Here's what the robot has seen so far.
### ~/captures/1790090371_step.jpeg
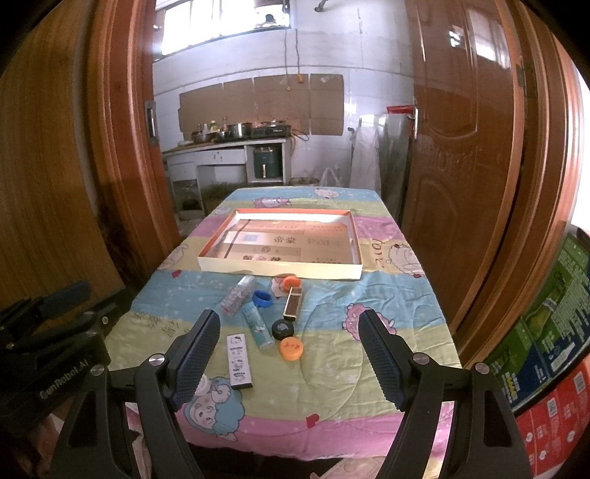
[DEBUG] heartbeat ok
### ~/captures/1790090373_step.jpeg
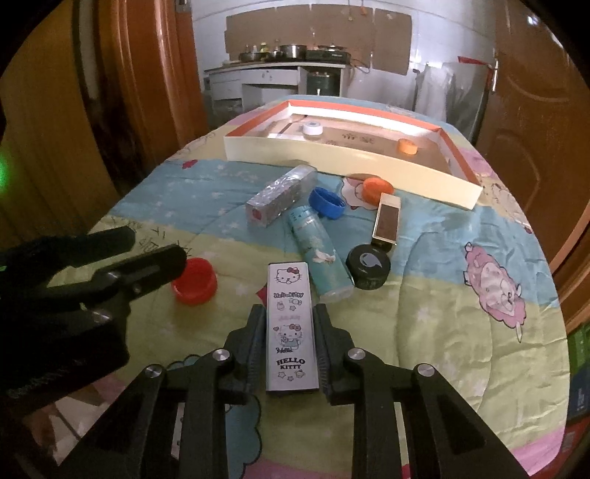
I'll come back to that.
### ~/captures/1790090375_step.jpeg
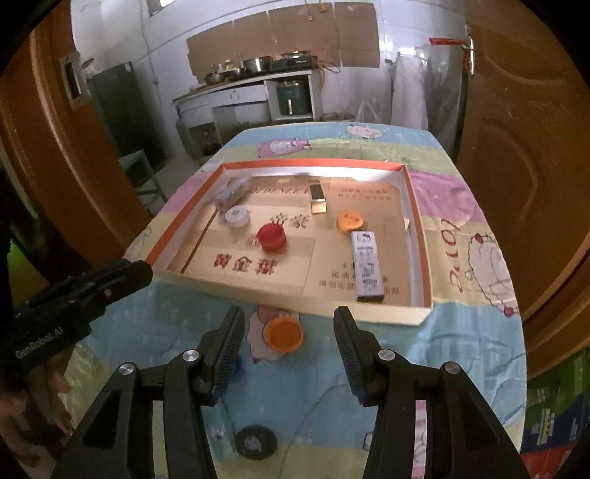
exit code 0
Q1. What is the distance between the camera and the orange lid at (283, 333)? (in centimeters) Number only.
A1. 18.0

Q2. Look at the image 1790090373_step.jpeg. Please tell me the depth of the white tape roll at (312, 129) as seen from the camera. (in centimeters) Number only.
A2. 29.0

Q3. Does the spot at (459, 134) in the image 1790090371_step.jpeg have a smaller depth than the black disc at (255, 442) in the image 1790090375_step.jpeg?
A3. No

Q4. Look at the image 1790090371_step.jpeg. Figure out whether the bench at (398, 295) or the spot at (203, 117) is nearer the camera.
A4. bench at (398, 295)

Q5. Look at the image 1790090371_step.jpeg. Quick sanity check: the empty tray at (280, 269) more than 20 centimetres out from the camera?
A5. Yes

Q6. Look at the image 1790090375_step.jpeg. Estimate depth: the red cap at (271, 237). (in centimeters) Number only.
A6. 24.7

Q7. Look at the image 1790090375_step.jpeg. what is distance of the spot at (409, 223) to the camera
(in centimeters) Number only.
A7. 23.9

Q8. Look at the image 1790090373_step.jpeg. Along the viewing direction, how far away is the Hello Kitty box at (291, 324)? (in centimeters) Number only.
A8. 11.2

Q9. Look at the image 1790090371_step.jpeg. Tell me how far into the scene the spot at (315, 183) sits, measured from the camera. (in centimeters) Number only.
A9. 209.7

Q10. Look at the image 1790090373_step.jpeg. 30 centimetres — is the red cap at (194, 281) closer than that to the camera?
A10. Yes

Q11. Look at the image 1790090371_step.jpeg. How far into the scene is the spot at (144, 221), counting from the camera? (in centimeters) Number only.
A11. 39.3

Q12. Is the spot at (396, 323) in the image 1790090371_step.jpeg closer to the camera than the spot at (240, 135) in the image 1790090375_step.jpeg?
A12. Yes

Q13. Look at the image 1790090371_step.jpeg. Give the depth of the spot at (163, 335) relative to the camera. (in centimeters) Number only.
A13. 28.5

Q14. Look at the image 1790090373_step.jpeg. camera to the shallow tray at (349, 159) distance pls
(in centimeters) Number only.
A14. 20.9

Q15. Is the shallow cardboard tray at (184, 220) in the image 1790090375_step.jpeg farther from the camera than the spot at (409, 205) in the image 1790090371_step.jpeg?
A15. No

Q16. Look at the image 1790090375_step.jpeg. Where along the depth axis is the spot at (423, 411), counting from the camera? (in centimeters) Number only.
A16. 12.1

